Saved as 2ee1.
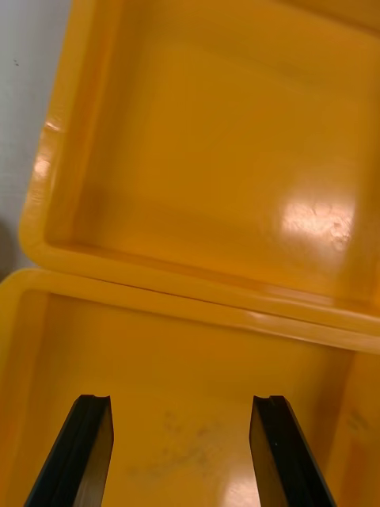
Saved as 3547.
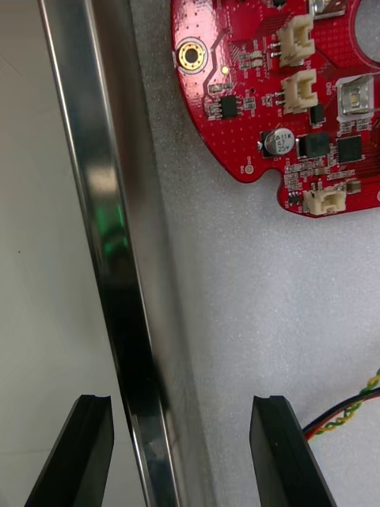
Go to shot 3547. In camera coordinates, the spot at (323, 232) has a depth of 3.8 inches.
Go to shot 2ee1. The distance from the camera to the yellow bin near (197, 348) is 11.5 inches.
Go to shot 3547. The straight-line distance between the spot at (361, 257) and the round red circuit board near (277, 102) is 2.1 inches.
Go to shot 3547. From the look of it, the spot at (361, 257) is 3.8 inches from the camera.
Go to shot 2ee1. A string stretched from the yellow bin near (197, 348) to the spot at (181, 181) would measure 6.1 inches.
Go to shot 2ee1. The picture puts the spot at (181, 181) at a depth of 11.3 inches.
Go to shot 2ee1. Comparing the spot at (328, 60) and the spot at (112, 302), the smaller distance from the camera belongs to the spot at (112, 302).
